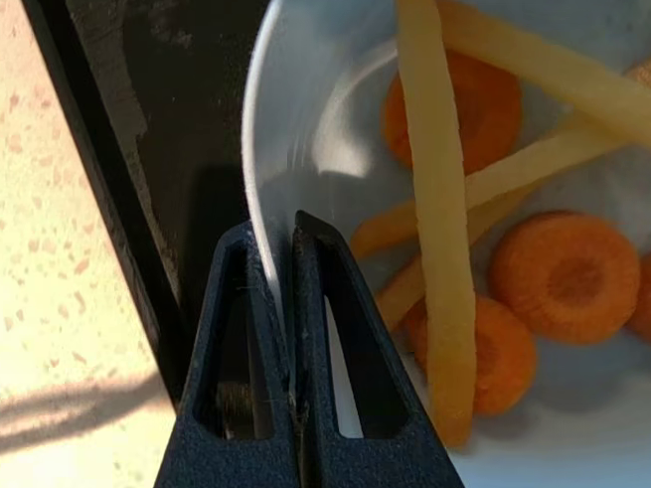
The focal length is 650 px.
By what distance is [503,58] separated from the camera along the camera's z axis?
0.14 metres

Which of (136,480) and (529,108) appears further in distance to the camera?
(136,480)

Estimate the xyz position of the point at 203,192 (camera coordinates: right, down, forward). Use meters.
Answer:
(-0.033, -0.014, 0.170)

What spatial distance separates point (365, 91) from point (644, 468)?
0.10m

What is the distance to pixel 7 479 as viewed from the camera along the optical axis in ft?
0.64

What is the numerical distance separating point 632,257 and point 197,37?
11.4cm

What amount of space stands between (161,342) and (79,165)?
0.182ft

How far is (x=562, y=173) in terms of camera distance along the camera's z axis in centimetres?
15.7

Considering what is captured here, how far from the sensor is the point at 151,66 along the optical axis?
165 millimetres

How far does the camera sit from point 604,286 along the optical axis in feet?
0.50

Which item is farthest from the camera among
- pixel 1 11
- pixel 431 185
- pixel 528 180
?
pixel 1 11

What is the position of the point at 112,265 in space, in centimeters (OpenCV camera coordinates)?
(-6.1, 0.6, 17.9)

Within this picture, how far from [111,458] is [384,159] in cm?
12.0

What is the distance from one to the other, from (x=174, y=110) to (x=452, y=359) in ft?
0.31

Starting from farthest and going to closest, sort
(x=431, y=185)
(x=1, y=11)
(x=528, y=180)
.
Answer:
(x=1, y=11) > (x=528, y=180) > (x=431, y=185)

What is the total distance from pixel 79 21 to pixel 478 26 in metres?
0.10

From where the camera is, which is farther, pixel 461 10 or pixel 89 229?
pixel 89 229

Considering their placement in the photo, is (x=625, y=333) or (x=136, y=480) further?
(x=136, y=480)

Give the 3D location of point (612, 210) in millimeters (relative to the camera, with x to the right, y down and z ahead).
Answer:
(63, -7, 158)

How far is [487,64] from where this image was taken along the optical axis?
0.479 ft

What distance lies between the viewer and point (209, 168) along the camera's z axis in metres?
0.17

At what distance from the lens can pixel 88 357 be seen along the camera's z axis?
0.605 feet

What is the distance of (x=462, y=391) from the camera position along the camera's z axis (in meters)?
0.13
